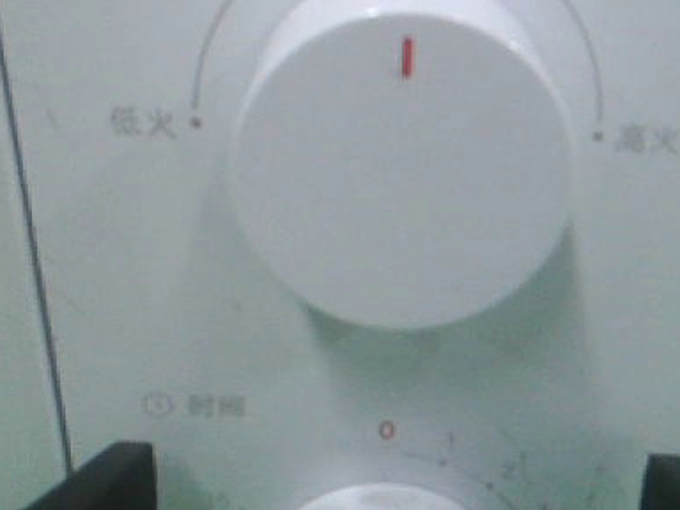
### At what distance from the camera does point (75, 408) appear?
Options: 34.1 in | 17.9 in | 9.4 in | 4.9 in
4.9 in

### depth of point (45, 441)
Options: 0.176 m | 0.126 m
0.126 m

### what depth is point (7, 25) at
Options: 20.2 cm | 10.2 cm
10.2 cm

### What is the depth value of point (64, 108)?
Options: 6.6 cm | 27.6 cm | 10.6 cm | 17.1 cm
10.6 cm

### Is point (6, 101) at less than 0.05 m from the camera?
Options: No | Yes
No

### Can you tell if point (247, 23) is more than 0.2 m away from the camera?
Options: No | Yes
No

